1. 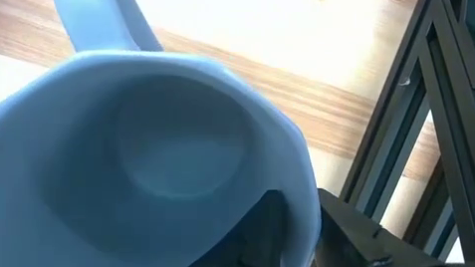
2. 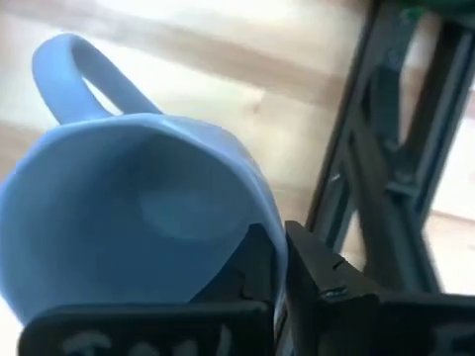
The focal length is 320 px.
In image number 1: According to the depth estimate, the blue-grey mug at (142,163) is 0.141 m from the camera.
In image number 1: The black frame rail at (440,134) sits 0.130 m from the camera.
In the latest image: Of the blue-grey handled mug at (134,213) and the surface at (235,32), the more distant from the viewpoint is the surface at (235,32).
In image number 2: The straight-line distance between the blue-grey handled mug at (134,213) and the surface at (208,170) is 0.041 m.
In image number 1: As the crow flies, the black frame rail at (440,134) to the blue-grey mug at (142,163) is 0.128 m.
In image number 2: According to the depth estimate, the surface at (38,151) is 0.092 m from the camera.
